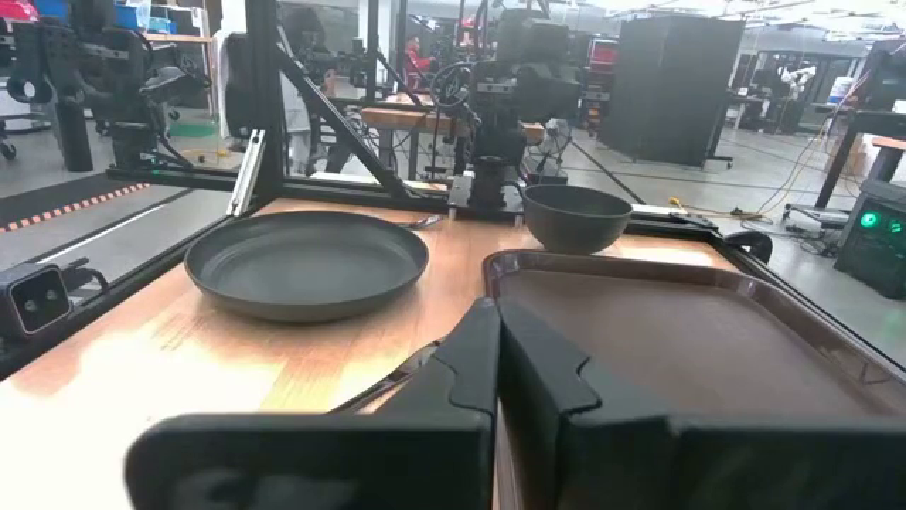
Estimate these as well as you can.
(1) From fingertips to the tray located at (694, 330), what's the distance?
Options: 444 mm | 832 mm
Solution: 444 mm
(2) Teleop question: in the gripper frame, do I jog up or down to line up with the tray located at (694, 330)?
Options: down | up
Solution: down
